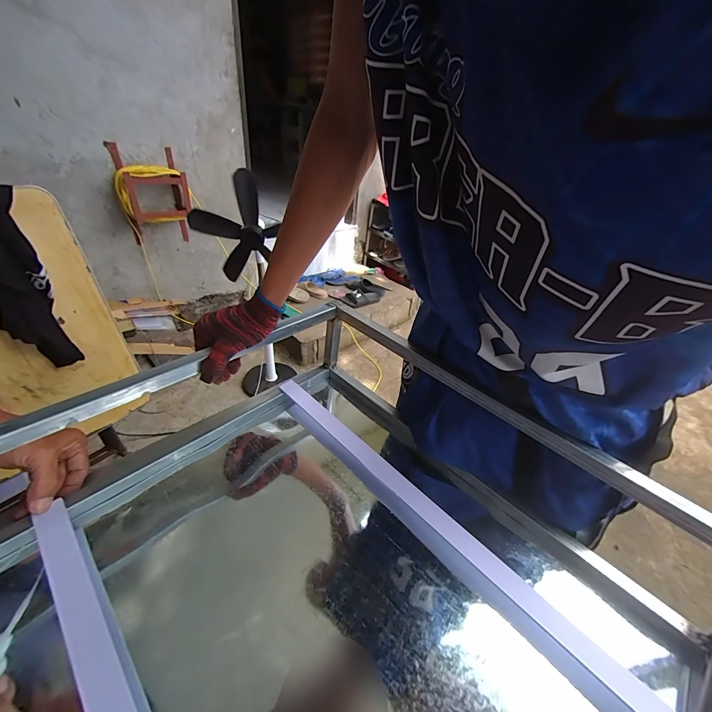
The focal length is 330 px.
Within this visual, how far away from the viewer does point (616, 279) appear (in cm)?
16.1

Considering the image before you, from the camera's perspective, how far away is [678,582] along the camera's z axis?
1082 mm

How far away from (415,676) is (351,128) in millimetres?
539

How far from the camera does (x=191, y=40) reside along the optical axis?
4.281 ft

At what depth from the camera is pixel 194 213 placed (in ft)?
3.60

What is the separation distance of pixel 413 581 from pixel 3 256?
1.01 m

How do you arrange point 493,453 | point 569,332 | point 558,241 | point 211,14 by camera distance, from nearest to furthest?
1. point 558,241
2. point 569,332
3. point 493,453
4. point 211,14

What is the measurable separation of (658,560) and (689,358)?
1369mm

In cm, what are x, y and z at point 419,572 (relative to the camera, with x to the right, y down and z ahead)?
(7.3, 25.1, 38.1)

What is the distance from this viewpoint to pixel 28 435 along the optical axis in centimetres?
31.3

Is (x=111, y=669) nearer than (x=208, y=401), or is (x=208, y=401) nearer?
(x=111, y=669)

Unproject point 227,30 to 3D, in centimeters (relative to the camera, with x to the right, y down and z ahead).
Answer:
(-53.1, -134.7, 136.4)

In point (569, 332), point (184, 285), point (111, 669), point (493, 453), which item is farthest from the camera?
point (184, 285)

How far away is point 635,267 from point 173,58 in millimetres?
1829

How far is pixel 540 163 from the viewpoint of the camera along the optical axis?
0.15 meters

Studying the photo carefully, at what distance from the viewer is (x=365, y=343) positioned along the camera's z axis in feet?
6.47

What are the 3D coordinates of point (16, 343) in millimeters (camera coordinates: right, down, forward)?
(-765, -29, 742)

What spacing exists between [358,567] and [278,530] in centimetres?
83.8

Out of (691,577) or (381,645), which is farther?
(691,577)

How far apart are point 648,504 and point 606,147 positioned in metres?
0.33

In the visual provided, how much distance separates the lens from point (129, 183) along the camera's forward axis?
133.0 centimetres

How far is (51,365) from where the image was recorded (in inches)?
31.35

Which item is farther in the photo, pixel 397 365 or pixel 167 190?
pixel 397 365
